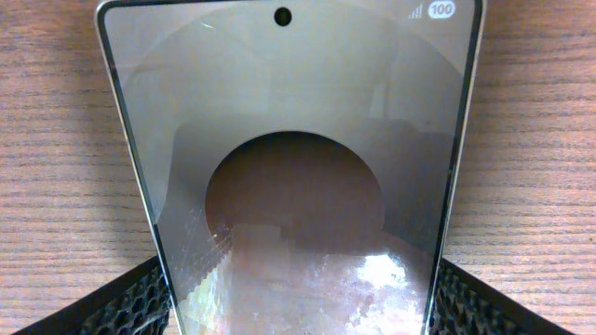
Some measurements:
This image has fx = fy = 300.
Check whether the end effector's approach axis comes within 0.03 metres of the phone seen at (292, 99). no
